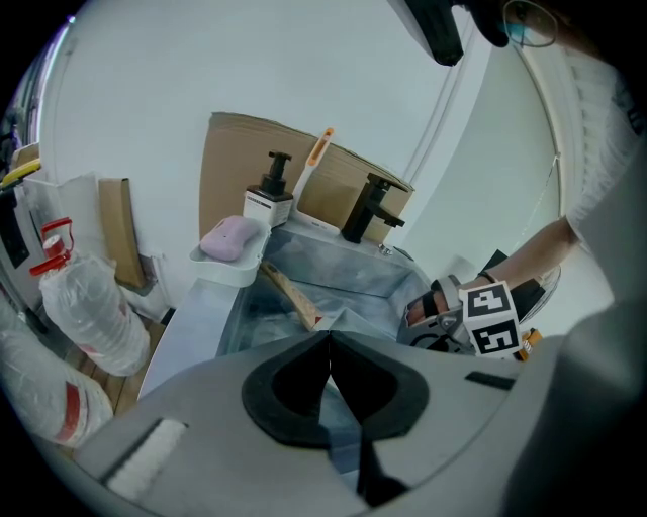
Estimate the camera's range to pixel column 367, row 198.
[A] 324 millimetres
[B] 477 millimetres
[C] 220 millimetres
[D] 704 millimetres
A
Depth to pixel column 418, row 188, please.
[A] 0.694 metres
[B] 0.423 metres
B
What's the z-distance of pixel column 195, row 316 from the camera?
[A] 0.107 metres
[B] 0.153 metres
A
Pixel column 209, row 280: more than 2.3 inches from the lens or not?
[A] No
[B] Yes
B
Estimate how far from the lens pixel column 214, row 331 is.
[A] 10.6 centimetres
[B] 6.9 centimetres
A
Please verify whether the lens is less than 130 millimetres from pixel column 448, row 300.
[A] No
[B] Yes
A
